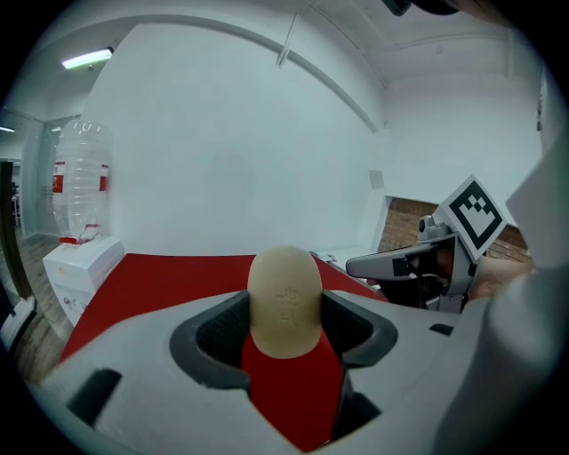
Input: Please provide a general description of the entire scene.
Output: A wide-angle view shows a gripper holding a smooth, cream-coloured oval item above a red surface in a white-walled room. On the left, a large clear bottle stands on a white box, and on the right there is another device with a square black-and-white marker. A section of brickwork is visible in the background on the right.
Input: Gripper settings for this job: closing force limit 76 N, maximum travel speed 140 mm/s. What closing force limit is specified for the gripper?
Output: 76 N
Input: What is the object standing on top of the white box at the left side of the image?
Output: It is a large, clear plastic bottle with red-and-white labelling.
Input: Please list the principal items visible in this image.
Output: Visible are a pale oval bar held in a gripper, a red surface, a large clear plastic bottle, a white box, and a second device bearing a black-and-white marker.
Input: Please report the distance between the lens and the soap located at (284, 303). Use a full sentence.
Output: The soap located at (284, 303) is at a depth of 9.9 cm.
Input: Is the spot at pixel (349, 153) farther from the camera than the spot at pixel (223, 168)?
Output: Yes
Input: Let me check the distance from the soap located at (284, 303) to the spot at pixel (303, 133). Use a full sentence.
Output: Between the soap located at (284, 303) and the spot at pixel (303, 133), the distance is 95.1 cm.
